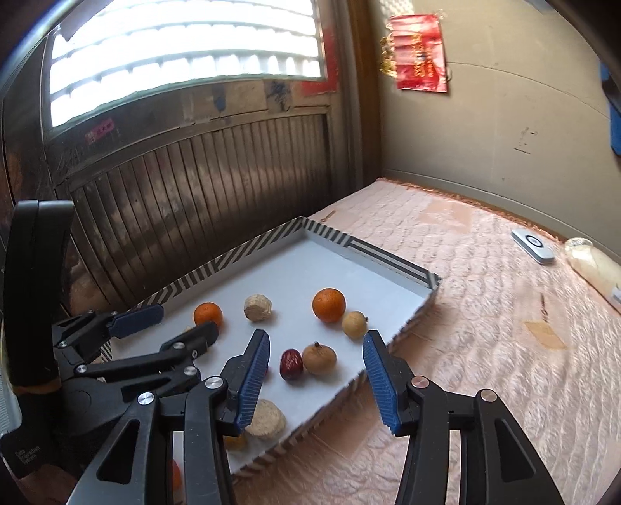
1. Looking at the round orange seen at (328, 302), how wide is it?
Options: 67 mm | 32 mm | 15 mm | 7 mm
32 mm
2. distance from camera to the round orange seen at (328, 302)?
Options: 473 mm | 103 mm | 1010 mm | 221 mm
221 mm
3. dist the pink quilted mattress seen at (516, 291) to the round orange seen at (328, 302)?
Options: 259 mm | 523 mm
259 mm
